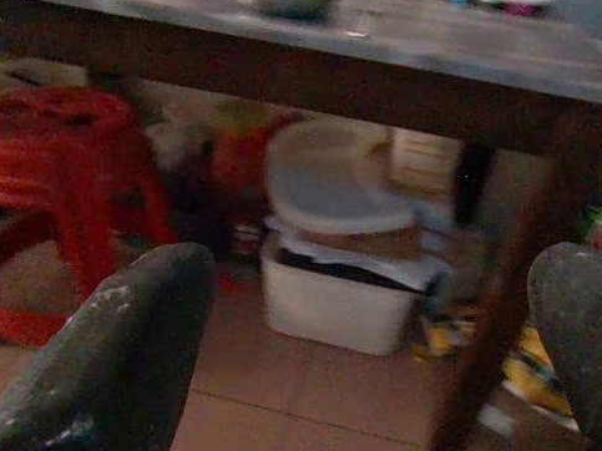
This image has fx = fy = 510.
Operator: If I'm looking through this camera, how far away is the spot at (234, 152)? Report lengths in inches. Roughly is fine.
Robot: 44
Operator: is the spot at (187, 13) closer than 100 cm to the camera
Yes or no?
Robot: yes
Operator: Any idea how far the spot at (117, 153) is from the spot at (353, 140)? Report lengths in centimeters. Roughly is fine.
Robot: 52
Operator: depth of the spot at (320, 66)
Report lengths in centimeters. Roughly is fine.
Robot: 55
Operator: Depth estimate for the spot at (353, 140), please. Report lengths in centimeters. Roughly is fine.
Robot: 116
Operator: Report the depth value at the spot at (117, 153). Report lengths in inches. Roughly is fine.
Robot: 34
